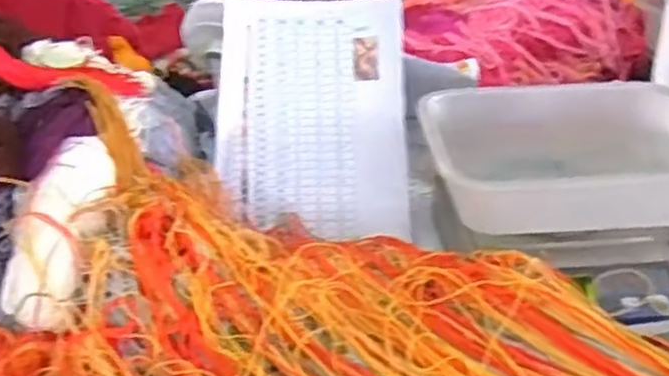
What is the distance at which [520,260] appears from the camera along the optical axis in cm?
62.4

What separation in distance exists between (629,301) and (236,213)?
1.229ft

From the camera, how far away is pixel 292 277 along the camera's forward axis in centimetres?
62.2

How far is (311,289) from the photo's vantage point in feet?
2.010

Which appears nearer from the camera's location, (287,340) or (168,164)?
(287,340)

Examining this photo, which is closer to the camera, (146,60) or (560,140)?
(560,140)

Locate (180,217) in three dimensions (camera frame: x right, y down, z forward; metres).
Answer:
(-0.132, 0.025, 0.629)

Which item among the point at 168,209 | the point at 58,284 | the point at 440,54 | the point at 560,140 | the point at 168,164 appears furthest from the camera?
the point at 440,54

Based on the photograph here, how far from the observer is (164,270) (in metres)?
0.588

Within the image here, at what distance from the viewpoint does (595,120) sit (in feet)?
2.618

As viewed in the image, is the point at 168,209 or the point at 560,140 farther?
the point at 560,140

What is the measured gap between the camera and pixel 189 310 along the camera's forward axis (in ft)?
1.910

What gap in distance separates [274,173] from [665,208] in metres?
0.373

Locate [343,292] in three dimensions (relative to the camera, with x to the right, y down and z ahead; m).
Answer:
(0.007, 0.088, 0.623)

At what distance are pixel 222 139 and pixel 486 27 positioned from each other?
1.653 ft

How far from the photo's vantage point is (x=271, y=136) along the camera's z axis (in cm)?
74.4

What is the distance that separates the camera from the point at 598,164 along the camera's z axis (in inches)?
31.72

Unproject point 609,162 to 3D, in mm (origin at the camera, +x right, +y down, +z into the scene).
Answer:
(294, -28, 800)

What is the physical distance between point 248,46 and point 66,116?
0.204 meters

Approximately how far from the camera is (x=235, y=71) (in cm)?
72.3

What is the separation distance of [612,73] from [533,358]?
58.9 cm

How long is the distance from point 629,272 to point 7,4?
821 millimetres

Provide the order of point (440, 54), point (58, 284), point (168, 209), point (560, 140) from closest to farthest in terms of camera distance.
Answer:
point (58, 284) < point (168, 209) < point (560, 140) < point (440, 54)
